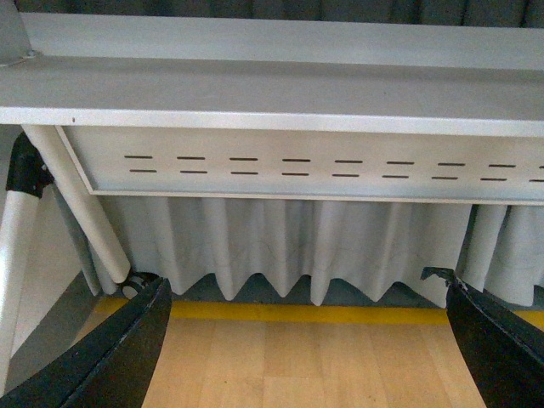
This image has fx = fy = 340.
Tell me whether the spot at [80, 379] is closer to the camera than the spot at [167, 209]. (Y/N)
Y.
How far away from the viewer does the spot at [155, 57] sit? A rough figure will do.
56 cm, roughly.
I'd like the distance from the camera to the spot at [335, 305]. A rough figure will do.
Around 84 cm.
In terms of distance to the camera, which is greater: the spot at [233, 233] or the spot at [108, 64]?
Farther: the spot at [233, 233]
The spot at [49, 281] — depth? A rough figure will do.
The depth is 63 cm.
